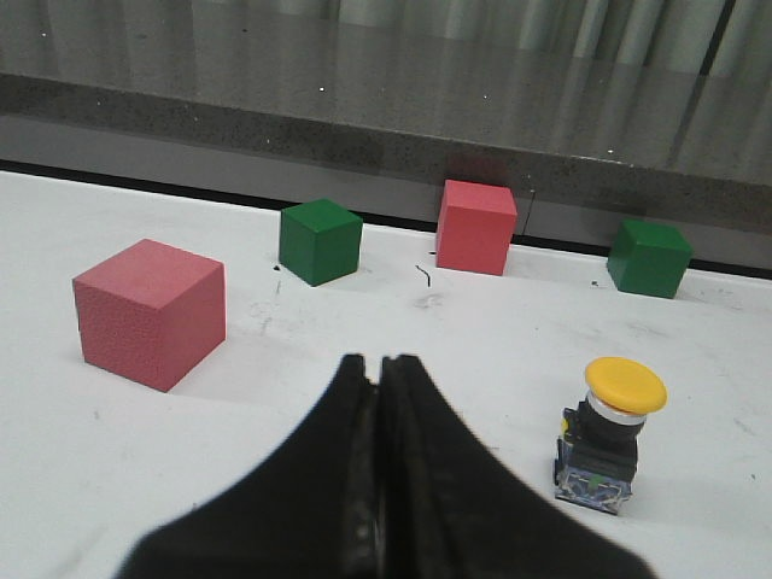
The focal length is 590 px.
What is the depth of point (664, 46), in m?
1.06
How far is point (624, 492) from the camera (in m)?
0.29
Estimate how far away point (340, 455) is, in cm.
7.9
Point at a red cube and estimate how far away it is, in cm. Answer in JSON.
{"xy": [477, 226], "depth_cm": 49.2}
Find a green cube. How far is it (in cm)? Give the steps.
Location: (320, 241)
Endpoints: (320, 199), (320, 284)
Apparent span = 284 - 199 = 85 px
Real span: about 7.0 cm
Depth = focal length * real span / apparent span = 590 * 7.0 / 85 = 48.6 cm
